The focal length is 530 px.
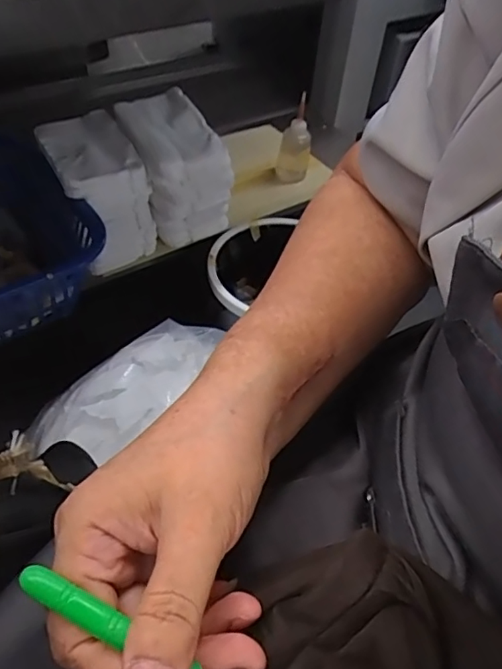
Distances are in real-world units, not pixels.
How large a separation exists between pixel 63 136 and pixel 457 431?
0.805 meters

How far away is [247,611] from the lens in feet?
0.636

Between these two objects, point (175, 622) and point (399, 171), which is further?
point (399, 171)

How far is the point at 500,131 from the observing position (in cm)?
19.0

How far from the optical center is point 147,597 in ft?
0.556

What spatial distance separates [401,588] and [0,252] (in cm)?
83.5

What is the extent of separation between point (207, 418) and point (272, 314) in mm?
73

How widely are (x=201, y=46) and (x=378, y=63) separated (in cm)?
63.1

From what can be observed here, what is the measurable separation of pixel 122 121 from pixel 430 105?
0.788 m

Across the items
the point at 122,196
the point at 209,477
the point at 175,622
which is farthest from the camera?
the point at 122,196

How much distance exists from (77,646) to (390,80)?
139.0cm

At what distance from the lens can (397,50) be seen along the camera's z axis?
4.073 feet

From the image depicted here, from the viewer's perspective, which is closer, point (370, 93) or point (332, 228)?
point (332, 228)

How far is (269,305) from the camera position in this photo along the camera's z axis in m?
0.268

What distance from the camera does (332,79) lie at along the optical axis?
1.192m

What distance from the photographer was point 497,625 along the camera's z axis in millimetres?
197

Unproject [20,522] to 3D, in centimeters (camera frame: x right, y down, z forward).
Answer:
(-14.8, 12.1, 34.0)

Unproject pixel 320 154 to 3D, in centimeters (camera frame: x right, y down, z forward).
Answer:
(17.5, -45.0, 132.1)

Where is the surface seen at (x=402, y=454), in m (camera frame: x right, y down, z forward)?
(0.081, 0.064, 0.282)

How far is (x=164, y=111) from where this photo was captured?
0.980 metres

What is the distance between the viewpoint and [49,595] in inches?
6.83

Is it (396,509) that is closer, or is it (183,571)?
(183,571)

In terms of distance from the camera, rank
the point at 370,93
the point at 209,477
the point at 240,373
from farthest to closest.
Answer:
1. the point at 370,93
2. the point at 240,373
3. the point at 209,477
